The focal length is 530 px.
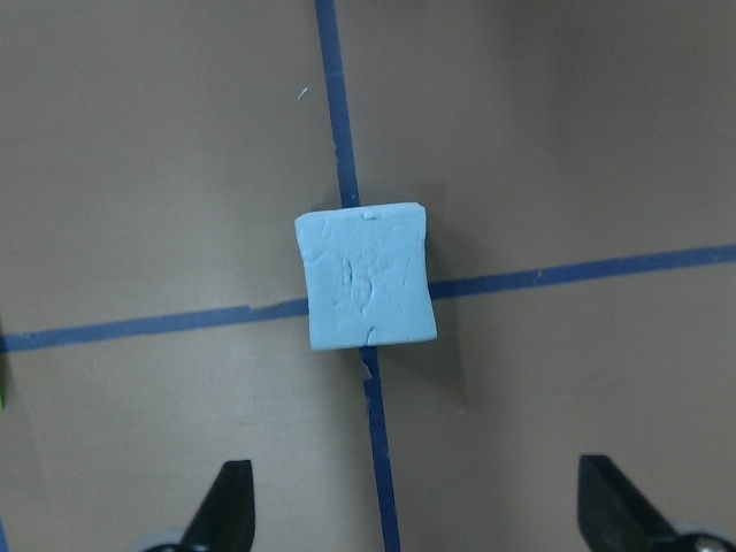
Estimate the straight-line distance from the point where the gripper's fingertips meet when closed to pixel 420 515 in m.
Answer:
0.19

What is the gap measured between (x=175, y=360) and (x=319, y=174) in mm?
136

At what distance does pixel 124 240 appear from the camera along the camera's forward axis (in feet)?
0.97

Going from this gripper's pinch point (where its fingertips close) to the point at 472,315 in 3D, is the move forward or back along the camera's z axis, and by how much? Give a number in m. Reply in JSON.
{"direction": "forward", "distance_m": 0.146}

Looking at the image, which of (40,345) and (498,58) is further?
(40,345)

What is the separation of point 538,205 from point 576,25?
9.5 centimetres

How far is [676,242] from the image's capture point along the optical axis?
29.9 cm

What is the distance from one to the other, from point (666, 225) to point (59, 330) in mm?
348

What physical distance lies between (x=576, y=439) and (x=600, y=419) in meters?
0.02

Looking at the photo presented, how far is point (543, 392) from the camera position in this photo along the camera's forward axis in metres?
0.31

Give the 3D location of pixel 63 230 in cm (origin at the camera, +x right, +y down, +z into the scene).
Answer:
(-17.0, -2.6, 29.5)

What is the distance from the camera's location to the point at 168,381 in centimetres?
31.1

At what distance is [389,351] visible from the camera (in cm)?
30.9

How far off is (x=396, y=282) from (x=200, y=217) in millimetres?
123

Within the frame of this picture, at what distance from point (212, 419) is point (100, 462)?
73mm

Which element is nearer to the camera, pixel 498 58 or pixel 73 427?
pixel 498 58

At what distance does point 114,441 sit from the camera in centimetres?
31.6

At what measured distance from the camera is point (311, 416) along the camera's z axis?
12.41 inches

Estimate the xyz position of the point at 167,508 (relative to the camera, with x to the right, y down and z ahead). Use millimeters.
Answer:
(-124, 140, 324)

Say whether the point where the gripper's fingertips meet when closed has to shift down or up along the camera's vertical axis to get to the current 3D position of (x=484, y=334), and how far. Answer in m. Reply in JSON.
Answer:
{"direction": "up", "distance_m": 0.025}

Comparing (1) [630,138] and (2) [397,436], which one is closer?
(1) [630,138]

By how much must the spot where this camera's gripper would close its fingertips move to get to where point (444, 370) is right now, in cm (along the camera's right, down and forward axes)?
(3.0, -0.3, 15.1)

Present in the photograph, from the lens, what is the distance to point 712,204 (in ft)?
0.97

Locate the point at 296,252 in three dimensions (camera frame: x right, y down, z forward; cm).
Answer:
(-4.2, -1.4, 29.9)

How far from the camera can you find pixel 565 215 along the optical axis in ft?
0.97
